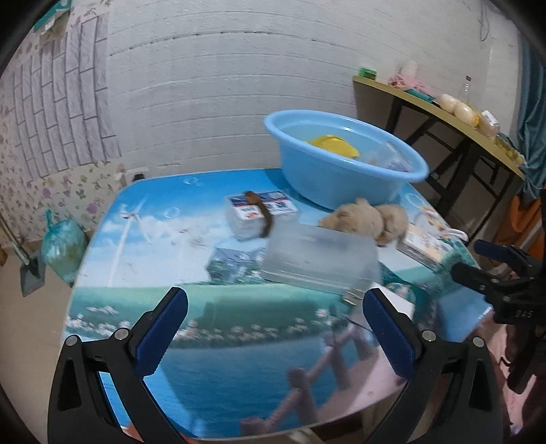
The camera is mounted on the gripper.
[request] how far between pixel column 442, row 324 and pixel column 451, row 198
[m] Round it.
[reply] 0.53
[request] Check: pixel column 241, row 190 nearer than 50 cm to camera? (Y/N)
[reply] Y.
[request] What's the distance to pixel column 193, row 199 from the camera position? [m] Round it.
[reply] 0.28
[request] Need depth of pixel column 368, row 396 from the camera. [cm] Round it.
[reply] 12
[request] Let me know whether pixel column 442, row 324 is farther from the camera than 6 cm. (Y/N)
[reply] Y.
